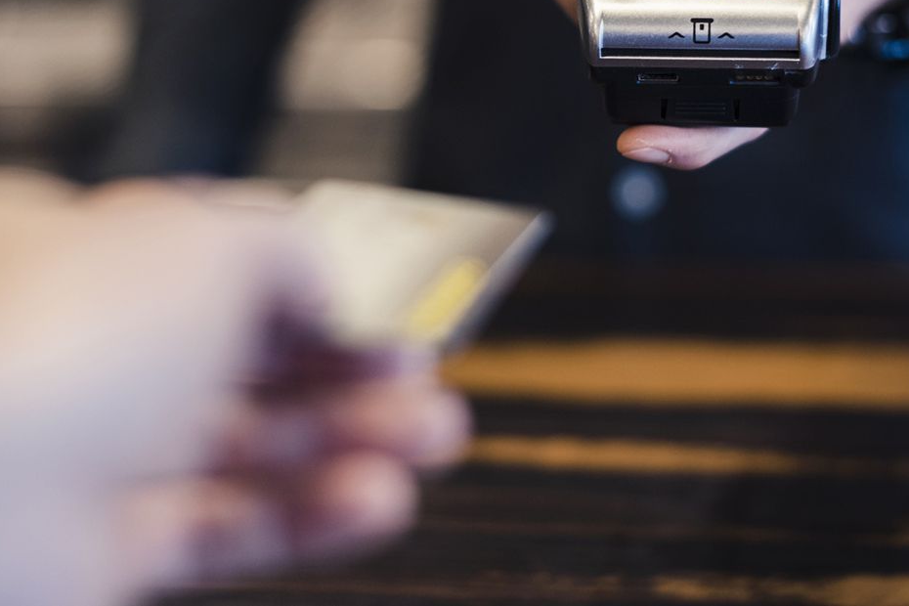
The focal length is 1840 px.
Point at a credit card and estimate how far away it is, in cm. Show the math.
Pixel: (414, 260)
Edge pixels: (318, 254), (526, 263)
Apparent span = √((526 - 318)² + (263 - 254)²) = 208 px
Physical span ≈ 6.8 cm
Distance from the camera = focal length × physical span / apparent span = 1840 × 6.8 / 208 = 60.2 cm
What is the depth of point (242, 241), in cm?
47.2
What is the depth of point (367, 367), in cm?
55.8
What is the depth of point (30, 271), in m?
0.439
